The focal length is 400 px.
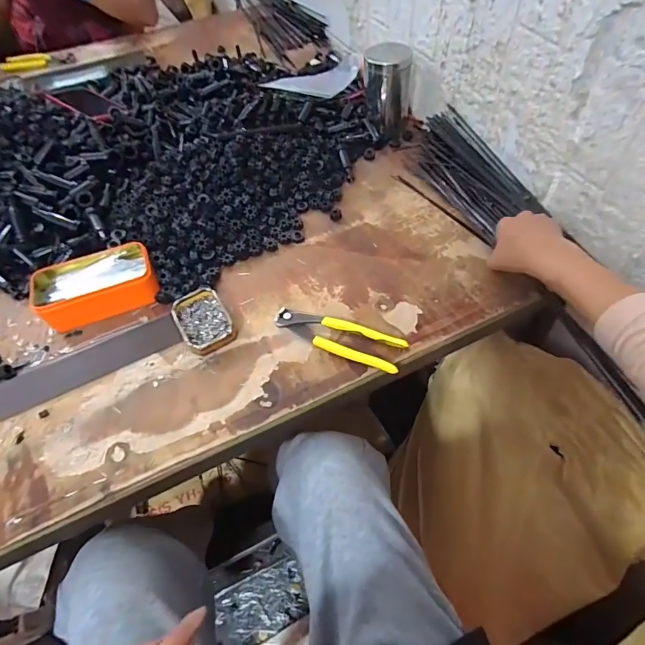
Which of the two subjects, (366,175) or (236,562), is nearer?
(366,175)

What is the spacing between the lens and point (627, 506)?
0.540 meters

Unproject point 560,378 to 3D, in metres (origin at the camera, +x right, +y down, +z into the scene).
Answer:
(0.370, 0.088, 0.607)

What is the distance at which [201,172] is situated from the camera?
2.047 feet

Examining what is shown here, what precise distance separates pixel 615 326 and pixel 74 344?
60.2 cm

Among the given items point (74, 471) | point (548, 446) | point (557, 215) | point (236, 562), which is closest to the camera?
point (74, 471)

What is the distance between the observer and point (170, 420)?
465 millimetres

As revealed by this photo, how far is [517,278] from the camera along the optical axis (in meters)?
0.522

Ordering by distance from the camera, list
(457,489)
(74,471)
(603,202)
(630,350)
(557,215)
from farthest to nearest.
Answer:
(457,489) → (557,215) → (603,202) → (74,471) → (630,350)

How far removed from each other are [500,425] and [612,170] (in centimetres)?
41.9

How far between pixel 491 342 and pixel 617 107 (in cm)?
35.3

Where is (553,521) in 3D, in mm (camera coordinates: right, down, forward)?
(386, 331, 641)

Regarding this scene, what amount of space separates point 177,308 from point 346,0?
730 millimetres

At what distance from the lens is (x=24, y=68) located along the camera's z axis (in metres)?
0.980

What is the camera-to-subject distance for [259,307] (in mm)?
544

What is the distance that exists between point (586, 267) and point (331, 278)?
0.303 m

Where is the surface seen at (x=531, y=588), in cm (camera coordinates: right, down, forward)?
(35.9, 45.7, 65.8)

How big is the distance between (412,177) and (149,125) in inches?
17.79

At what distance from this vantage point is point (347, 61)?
839mm

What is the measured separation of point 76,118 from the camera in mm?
694

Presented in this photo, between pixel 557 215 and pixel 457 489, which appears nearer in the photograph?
pixel 557 215

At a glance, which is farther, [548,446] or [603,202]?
[548,446]

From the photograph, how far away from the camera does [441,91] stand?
671 millimetres
